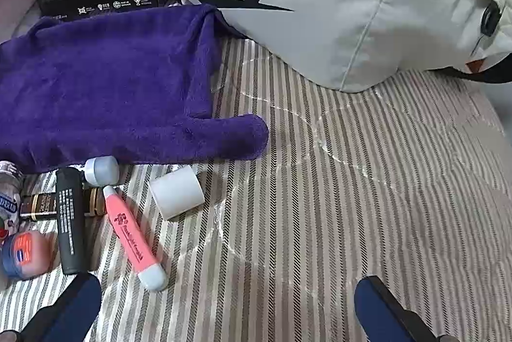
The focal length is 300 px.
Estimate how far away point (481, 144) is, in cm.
24.1
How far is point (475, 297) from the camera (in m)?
0.164
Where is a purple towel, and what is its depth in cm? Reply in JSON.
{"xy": [114, 84], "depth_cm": 28.1}
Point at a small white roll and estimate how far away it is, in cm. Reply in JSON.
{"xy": [177, 192], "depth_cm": 19.0}
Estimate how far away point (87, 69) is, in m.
0.300
